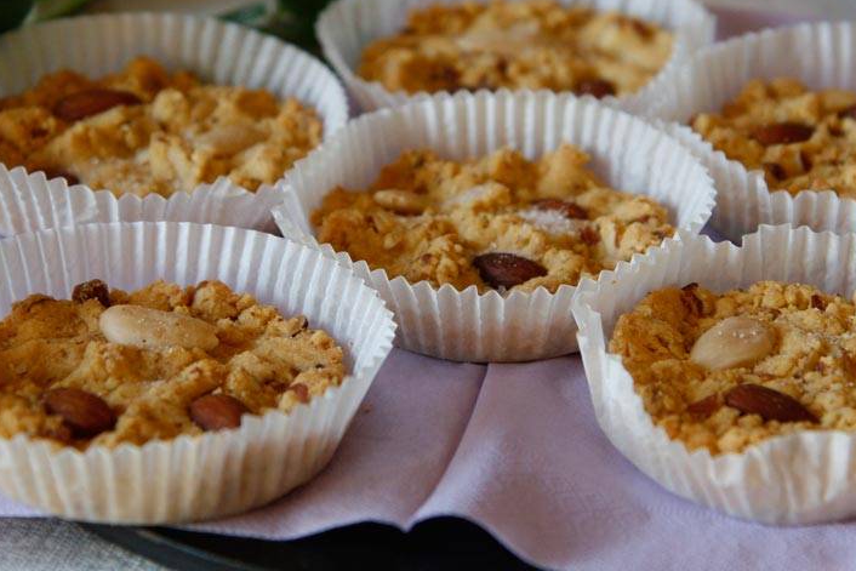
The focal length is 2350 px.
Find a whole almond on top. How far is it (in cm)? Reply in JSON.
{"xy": [157, 327], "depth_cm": 42.3}
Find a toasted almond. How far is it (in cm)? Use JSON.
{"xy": [766, 404], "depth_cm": 40.2}
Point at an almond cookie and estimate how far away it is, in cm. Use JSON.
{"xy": [798, 361], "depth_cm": 41.7}
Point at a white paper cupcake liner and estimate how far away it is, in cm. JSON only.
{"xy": [163, 461], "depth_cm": 38.5}
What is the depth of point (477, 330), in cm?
43.2
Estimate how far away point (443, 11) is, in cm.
54.9
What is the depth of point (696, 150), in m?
0.48
